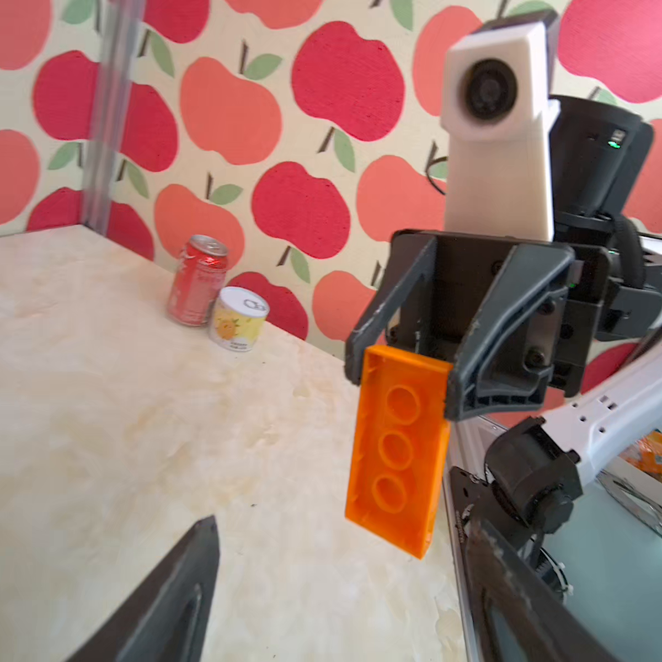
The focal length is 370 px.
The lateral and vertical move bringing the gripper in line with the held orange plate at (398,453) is 2 centimeters to the right and 0 centimeters up.
